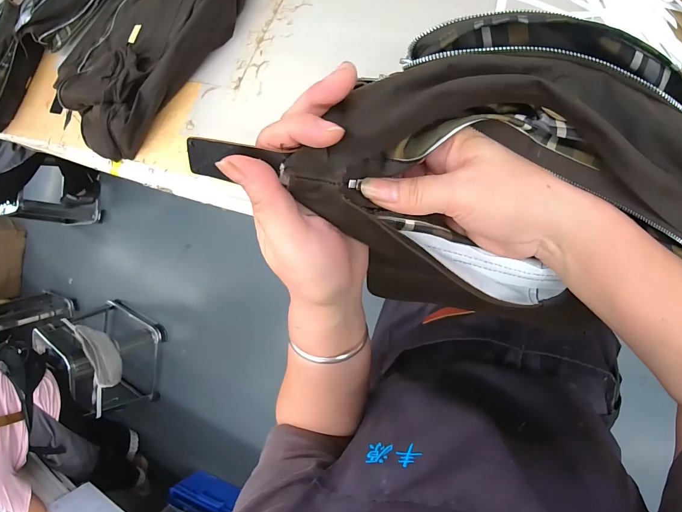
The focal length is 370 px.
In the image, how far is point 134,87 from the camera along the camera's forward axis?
1.176 ft

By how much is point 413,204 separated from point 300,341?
12.1 centimetres

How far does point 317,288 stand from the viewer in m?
0.199

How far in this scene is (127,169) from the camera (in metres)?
0.430

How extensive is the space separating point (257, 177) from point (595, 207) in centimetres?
17.1

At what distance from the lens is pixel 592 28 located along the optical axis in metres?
0.157

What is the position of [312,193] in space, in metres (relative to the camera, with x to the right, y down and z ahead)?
(-0.015, -0.032, 0.189)

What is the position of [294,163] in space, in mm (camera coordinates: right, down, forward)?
(-23, -45, 178)

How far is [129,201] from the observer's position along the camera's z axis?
1387 millimetres

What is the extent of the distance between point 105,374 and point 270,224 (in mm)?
1227

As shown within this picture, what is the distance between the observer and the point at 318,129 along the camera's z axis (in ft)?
0.531

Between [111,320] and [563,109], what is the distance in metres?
1.756

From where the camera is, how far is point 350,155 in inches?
7.14

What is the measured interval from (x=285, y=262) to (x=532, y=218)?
12.8 centimetres

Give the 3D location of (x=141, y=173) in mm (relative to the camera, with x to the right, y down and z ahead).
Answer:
(-258, -108, 422)

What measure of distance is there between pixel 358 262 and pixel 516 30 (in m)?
0.188

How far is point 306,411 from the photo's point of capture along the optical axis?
0.289m

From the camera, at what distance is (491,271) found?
0.228 m
